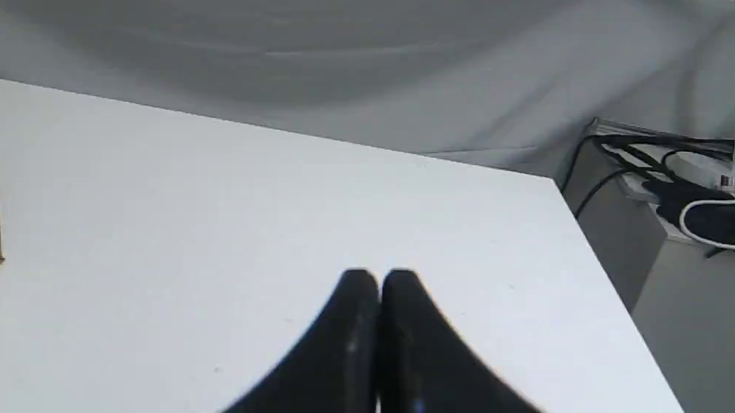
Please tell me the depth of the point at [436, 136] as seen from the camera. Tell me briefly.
The depth of the point at [436, 136] is 1.241 metres.
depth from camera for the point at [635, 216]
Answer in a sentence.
The distance from the camera to the point at [635, 216] is 1.188 metres.
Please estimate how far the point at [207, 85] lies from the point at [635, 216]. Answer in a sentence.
The distance from the point at [207, 85] to the point at [635, 216] is 0.765 metres.
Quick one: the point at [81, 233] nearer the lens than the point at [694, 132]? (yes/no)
yes
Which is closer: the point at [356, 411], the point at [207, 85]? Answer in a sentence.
Comparing the point at [356, 411] with the point at [207, 85], the nearer to the camera is the point at [356, 411].
